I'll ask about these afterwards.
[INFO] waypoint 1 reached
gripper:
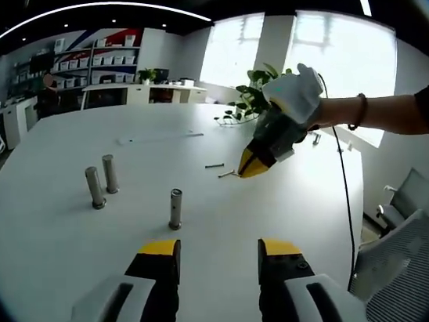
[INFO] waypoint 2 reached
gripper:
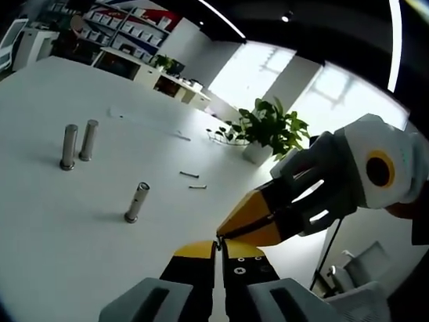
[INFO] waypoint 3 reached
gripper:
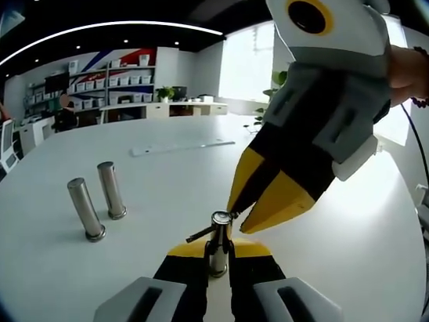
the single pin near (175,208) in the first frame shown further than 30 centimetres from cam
no

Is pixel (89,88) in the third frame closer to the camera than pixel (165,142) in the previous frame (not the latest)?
no

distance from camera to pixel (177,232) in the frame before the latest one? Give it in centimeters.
22.2

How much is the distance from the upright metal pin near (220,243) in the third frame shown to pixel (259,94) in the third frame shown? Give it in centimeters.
340.1

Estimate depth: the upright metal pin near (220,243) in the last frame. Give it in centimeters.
10.2

